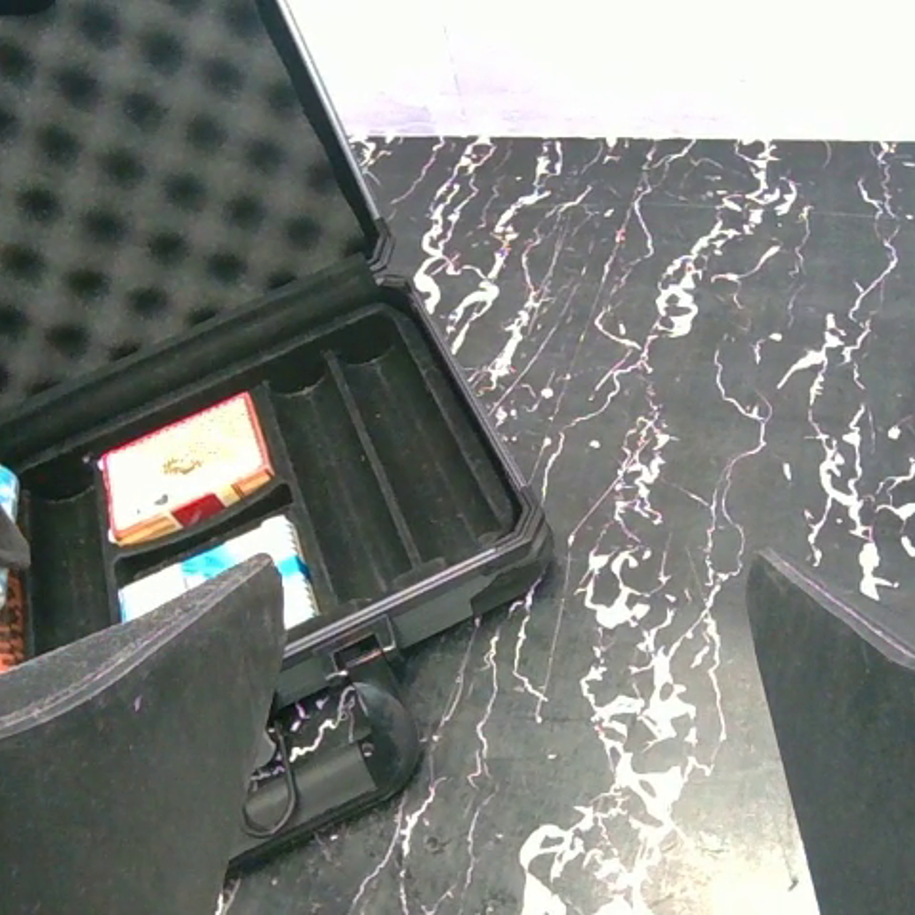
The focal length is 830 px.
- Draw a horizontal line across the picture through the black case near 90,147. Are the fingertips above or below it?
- Below.
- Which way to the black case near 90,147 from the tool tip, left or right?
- Left.
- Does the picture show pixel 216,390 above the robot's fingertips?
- Yes.
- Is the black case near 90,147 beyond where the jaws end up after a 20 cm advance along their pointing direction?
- Yes.
